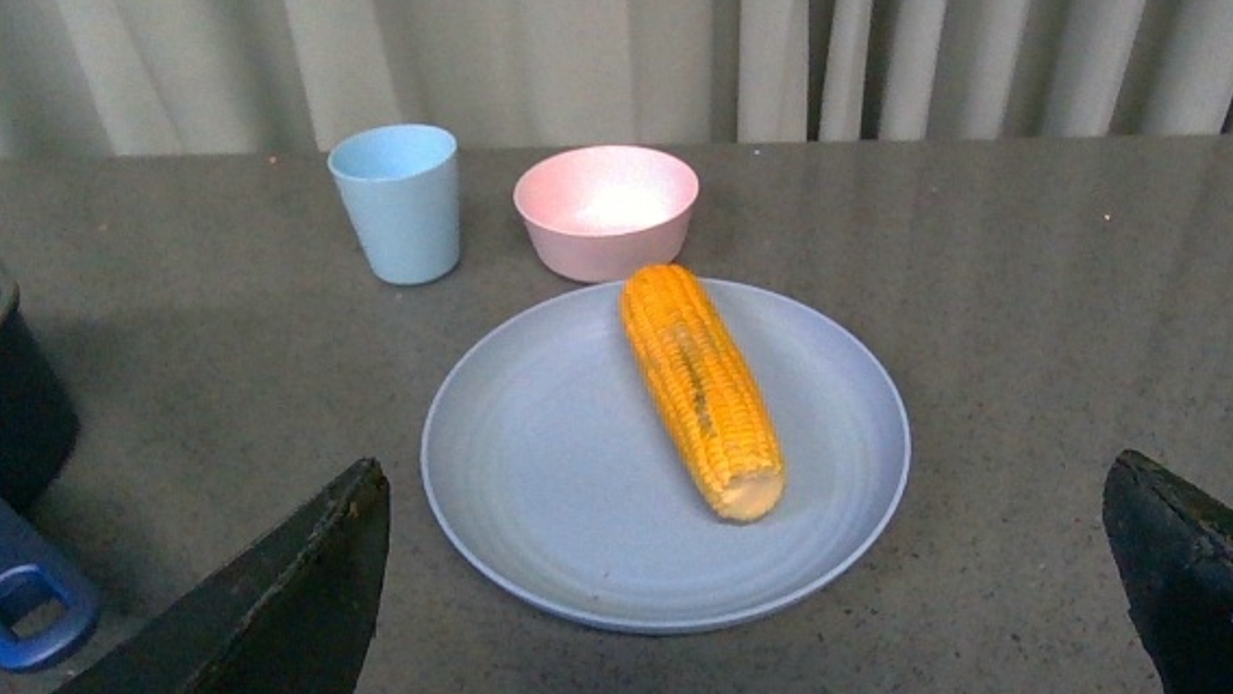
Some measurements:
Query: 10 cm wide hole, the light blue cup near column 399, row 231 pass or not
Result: Yes
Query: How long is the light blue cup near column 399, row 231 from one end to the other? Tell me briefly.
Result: It's about 10 cm long.
